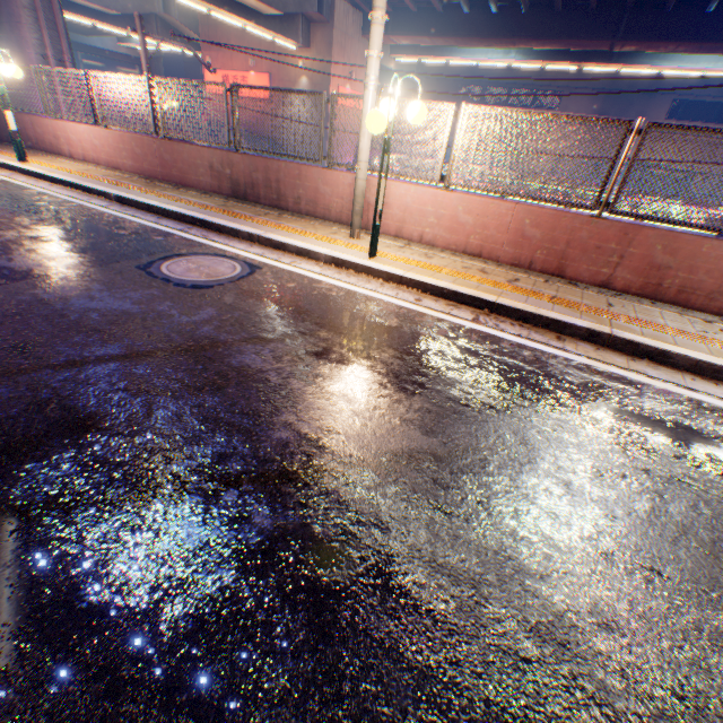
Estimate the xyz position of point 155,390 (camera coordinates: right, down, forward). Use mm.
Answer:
(-1585, 221, 2779)

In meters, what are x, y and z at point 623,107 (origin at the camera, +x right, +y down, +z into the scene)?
(26.02, -25.23, 35.97)

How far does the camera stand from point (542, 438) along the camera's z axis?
9.32 ft

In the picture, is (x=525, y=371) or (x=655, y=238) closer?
(x=525, y=371)

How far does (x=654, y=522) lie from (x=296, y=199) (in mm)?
7959

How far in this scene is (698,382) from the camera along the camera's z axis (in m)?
3.95

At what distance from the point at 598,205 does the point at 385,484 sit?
18.1 ft

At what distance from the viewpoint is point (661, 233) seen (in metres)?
5.21

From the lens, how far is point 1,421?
233 cm

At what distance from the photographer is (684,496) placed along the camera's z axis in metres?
2.49

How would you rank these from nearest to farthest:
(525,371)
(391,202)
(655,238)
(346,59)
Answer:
(525,371)
(655,238)
(391,202)
(346,59)

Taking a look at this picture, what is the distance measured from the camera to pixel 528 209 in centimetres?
589

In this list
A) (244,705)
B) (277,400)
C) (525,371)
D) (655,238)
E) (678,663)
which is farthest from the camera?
(655,238)

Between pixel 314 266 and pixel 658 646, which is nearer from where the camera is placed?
pixel 658 646

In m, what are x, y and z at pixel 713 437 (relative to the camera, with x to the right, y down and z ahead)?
(3.05, 0.66, 3.13)

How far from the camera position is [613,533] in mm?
2166

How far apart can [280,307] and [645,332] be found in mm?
4518

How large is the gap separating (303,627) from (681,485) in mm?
2753

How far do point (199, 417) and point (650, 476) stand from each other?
3.29m

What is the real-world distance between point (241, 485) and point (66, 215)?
7.39 metres

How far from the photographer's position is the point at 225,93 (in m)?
7.64

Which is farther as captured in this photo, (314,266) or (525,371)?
(314,266)

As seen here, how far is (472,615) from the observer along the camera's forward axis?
1.69m
